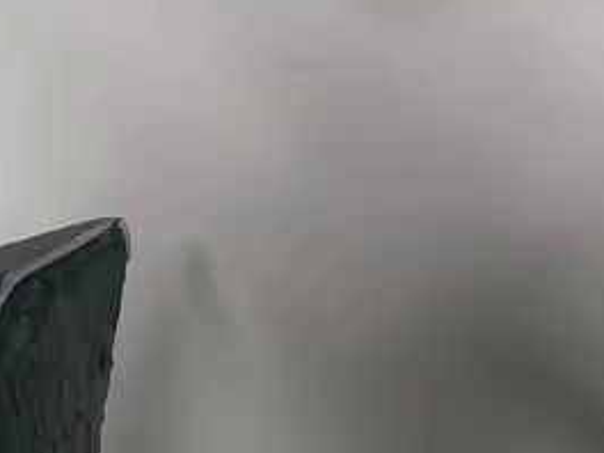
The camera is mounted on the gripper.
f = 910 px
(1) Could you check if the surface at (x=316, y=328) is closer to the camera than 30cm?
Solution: Yes
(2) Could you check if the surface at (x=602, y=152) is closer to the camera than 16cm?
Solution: Yes
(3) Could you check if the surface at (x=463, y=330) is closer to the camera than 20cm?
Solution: Yes
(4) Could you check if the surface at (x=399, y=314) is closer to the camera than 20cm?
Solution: Yes
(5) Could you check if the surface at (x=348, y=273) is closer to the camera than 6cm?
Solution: No
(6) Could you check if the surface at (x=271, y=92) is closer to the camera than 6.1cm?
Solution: No
